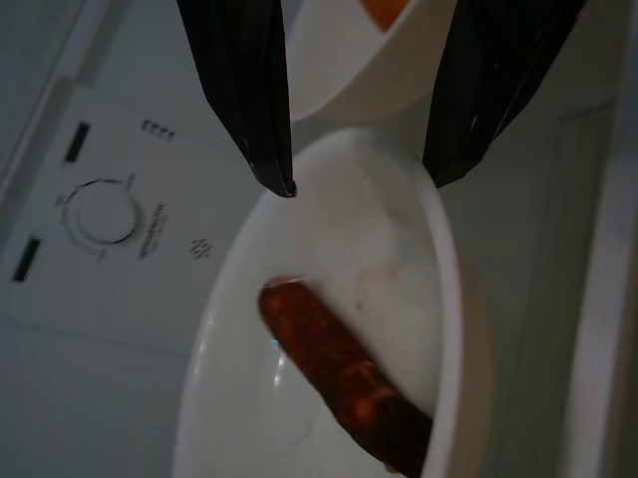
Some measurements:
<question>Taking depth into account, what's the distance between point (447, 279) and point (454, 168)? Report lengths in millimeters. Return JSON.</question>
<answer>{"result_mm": 24}</answer>
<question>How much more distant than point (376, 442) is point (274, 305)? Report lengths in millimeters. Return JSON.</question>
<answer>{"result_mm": 32}</answer>
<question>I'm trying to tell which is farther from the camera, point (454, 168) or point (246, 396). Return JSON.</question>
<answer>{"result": "point (246, 396)"}</answer>
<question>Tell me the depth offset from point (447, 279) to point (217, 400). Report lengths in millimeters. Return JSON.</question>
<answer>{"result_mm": 101}</answer>
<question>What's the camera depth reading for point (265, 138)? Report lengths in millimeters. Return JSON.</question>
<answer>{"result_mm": 74}</answer>
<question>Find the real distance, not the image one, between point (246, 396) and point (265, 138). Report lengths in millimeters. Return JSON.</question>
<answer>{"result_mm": 135}</answer>
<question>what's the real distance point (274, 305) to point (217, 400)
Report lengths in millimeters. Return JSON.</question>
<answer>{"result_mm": 54}</answer>
